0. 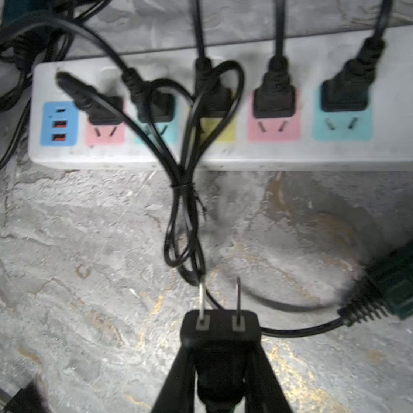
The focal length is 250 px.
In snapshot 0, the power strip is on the right.
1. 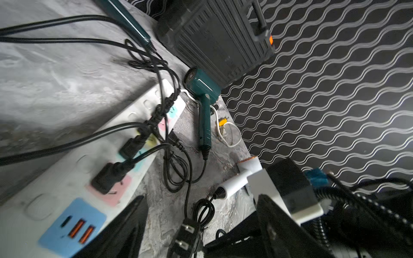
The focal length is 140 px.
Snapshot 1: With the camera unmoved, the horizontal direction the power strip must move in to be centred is right.
